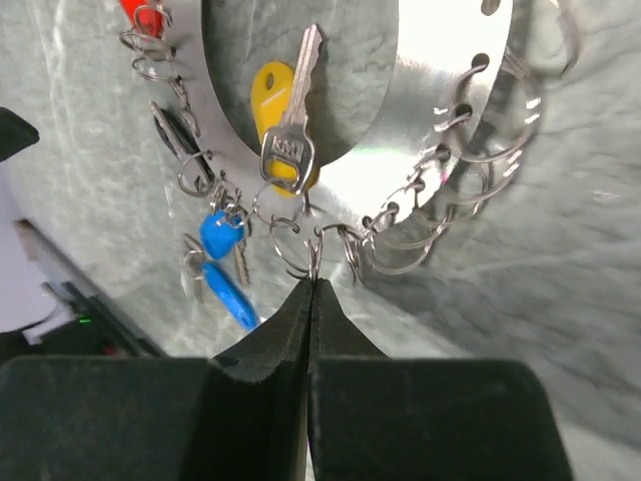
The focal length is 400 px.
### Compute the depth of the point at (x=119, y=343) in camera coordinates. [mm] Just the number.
449

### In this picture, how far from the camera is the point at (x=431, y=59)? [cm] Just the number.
10.0

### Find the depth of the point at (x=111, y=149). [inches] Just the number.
10.7

